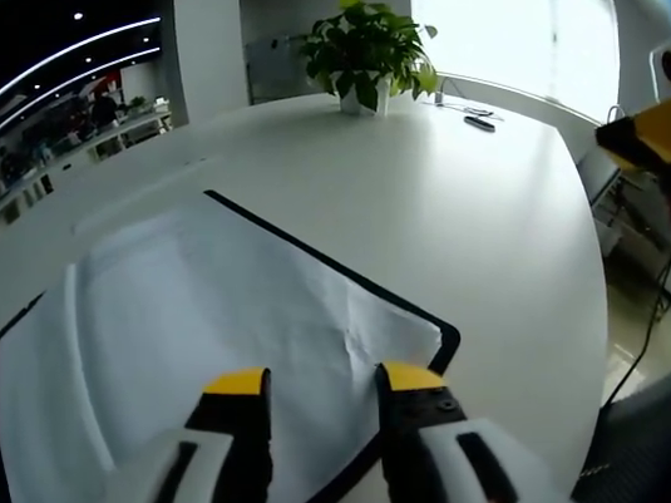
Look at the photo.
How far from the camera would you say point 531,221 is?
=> Around 24.0 cm.
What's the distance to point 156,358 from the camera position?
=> Around 11.6 cm.
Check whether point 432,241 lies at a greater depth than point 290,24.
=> No.
